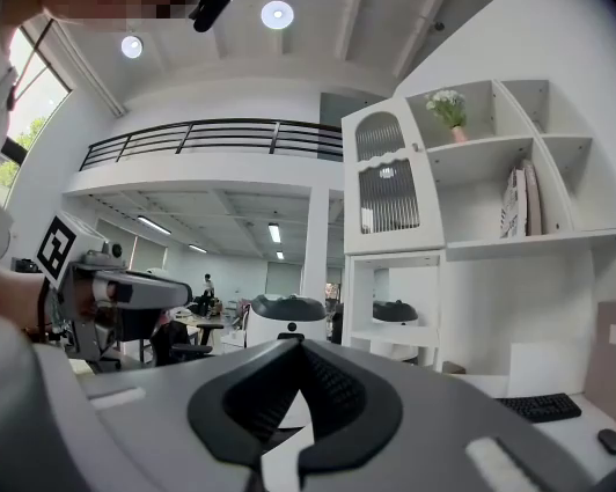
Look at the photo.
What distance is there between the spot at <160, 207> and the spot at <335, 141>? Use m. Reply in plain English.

Straight line: 3.88 m.

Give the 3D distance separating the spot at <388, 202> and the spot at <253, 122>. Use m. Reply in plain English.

Roughly 2.83 m.

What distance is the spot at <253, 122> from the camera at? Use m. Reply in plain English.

The depth is 2.38 m.

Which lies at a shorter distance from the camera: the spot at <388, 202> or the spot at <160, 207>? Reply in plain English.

The spot at <388, 202> is in front.

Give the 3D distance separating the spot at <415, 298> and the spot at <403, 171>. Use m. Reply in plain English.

Just about 1.22 m.

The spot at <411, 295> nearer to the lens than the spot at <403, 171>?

nope

